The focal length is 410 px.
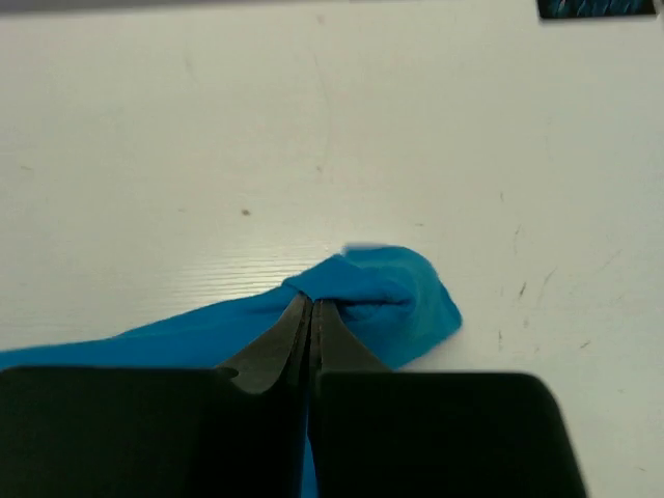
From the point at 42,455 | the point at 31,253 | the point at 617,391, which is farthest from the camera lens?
the point at 31,253

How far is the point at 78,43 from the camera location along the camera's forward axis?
40.0 centimetres

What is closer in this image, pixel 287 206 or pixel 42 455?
pixel 42 455

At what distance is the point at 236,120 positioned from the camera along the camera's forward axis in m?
0.371

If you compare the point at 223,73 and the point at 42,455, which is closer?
the point at 42,455

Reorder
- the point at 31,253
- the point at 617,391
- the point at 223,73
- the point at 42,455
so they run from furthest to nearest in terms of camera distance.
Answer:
the point at 223,73
the point at 31,253
the point at 617,391
the point at 42,455

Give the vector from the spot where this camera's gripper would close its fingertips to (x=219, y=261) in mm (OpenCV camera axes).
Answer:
(-88, -11, 188)

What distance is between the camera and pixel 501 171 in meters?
0.348

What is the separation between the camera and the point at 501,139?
357 millimetres

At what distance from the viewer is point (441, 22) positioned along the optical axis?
0.389m

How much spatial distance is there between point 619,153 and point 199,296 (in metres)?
0.379

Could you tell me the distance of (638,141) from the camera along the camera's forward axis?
1.149 ft

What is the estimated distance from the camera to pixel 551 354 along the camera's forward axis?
31.0 centimetres

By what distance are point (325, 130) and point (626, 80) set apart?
27.8cm

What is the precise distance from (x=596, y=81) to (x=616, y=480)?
332 mm

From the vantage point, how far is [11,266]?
343 mm

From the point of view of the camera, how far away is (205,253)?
13.39 inches

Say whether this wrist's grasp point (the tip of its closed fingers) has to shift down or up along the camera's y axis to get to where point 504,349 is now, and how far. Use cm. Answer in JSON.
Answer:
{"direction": "down", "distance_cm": 5.6}

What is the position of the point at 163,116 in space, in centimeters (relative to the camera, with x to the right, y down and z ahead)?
(-15.7, -12.9, 37.5)

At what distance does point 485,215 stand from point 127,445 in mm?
344

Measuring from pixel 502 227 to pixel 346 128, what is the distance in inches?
6.33

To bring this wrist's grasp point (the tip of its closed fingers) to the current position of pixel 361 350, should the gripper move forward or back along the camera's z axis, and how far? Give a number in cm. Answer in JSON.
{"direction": "back", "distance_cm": 6.0}

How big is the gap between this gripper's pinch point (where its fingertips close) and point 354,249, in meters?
0.190

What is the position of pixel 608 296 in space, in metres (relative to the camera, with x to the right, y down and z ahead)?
(0.219, 0.032, 0.319)

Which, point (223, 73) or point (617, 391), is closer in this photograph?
point (617, 391)

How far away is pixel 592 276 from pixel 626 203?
7.2cm

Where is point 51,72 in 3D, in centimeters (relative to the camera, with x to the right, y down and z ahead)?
(-27.4, -17.9, 39.2)
